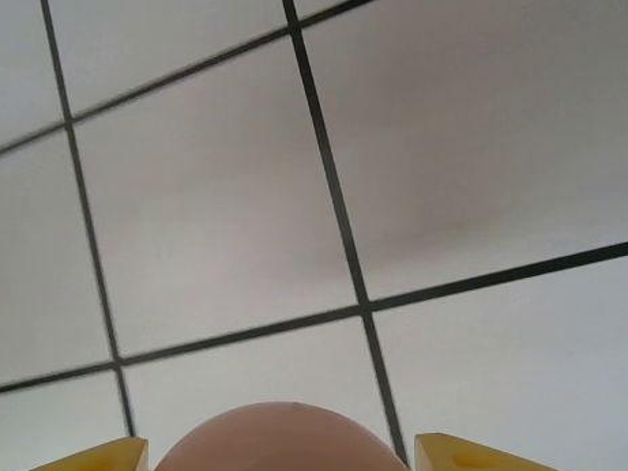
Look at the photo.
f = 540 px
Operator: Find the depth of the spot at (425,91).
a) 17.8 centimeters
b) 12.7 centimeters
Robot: a
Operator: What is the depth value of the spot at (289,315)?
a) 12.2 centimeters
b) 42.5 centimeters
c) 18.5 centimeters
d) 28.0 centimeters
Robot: c
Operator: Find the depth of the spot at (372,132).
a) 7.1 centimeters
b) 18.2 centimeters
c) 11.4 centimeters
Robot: b
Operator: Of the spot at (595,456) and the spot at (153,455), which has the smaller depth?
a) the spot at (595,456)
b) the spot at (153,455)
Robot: a
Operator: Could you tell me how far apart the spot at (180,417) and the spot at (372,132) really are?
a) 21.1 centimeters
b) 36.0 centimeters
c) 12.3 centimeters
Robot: c
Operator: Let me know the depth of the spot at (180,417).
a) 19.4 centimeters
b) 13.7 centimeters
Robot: a
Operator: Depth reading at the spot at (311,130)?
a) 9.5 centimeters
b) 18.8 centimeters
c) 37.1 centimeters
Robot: b
